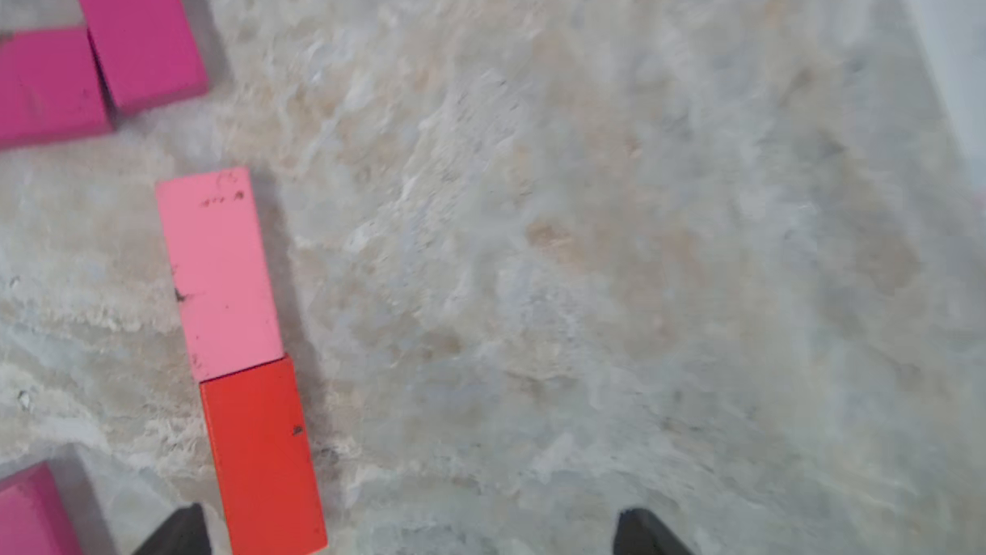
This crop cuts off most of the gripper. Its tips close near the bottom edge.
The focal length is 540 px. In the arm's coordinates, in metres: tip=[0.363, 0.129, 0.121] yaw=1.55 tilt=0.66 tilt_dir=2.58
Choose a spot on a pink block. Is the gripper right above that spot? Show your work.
Pink block: pixel (221, 269)
Going straight down, the gripper lands at: (309, 404)
Gap right in the image: about -0.032 m
Gap up in the image: about 0.045 m
Image right, in the arm's axes = (cos(yaw), sin(yaw)) = (cos(1.55), sin(1.55)) = (0.021, 1.000)
Image up, in the arm's axes = (-sin(yaw), cos(yaw)) = (-1.000, 0.021)
Move = gap right * image right + gap up * image up = -0.032 * (0.021, 1.000) + 0.045 * (-1.000, 0.021) = (-0.046, -0.031) m
Goal = tip + move = (0.363, 0.129) + (-0.046, -0.031) = (0.317, 0.098) m
Distance to move = sqrt((-0.046)^2 + (-0.031)^2) = 0.055 m
Lined up (within 0.02 m)? 0.055 >= 0.02, so no
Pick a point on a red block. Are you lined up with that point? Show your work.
Red block: pixel (266, 468)
Going straight down, the gripper lands at: (309, 404)
Gap right in the image: about -0.016 m
Gap up in the image: about -0.016 m
Image right, in the arm's axes = (cos(yaw), sin(yaw)) = (cos(1.55), sin(1.55)) = (0.021, 1.000)
Image up, in the arm's axes = (-sin(yaw), cos(yaw)) = (-1.000, 0.021)
Move = gap right * image right + gap up * image up = -0.016 * (0.021, 1.000) + (-0.016) * (-1.000, 0.021) = (0.016, -0.016) m
Goal = tip + move = (0.363, 0.129) + (0.016, -0.016) = (0.379, 0.113) m
Distance to move = sqrt(0.016^2 + (-0.016)^2) = 0.023 m
Lined up (within 0.02 m)? 0.023 >= 0.02, so no
